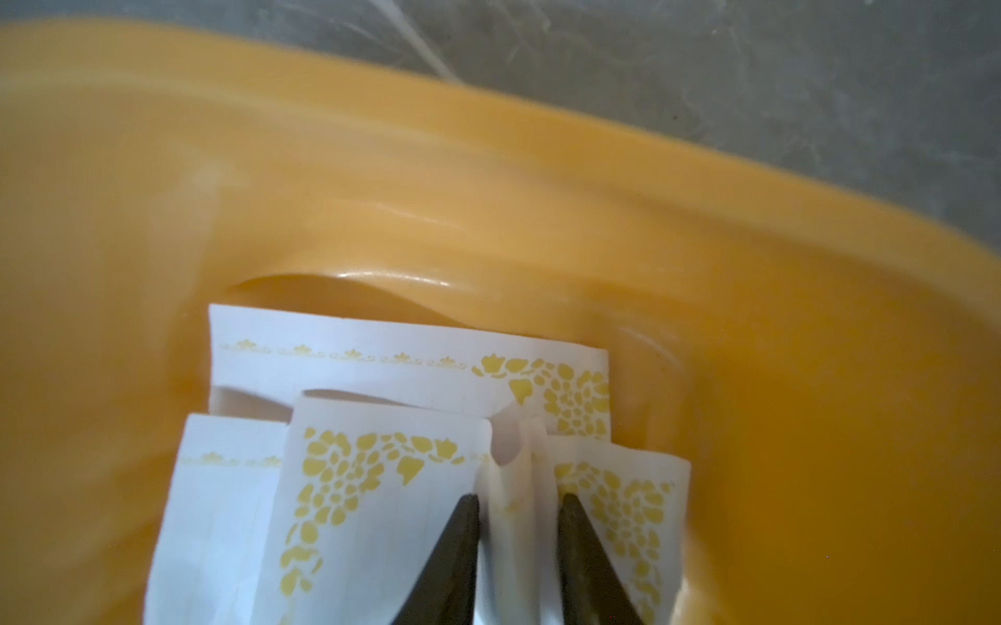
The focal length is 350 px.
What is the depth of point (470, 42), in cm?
10.1
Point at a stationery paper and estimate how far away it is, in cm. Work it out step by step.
Location: (450, 370)
Edge pixels: (212, 358), (609, 396)
Size in pixels = √((609 − 212)² + (396 − 358)²) = 399 px
Actual size ≈ 10.4 cm
Depth = focal length × actual size / size in pixels = 350 × 10.4 / 399 = 9.1 cm
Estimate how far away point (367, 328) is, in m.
0.09
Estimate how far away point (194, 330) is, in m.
0.09
